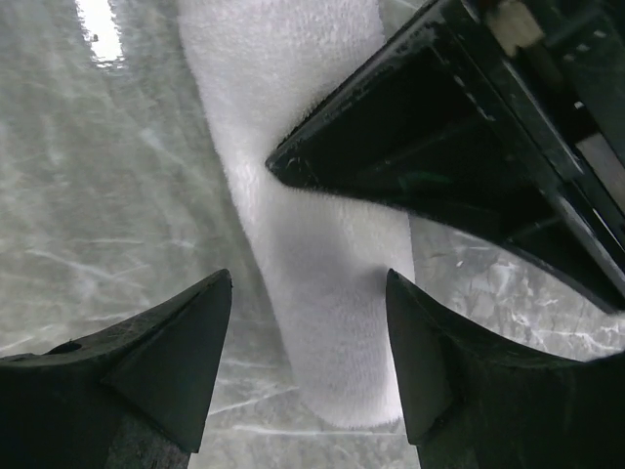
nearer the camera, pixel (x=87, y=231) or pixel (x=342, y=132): pixel (x=342, y=132)
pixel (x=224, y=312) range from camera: 141 millimetres
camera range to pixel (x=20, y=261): 175 millimetres
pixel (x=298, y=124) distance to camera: 139 millimetres
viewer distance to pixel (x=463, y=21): 77 millimetres
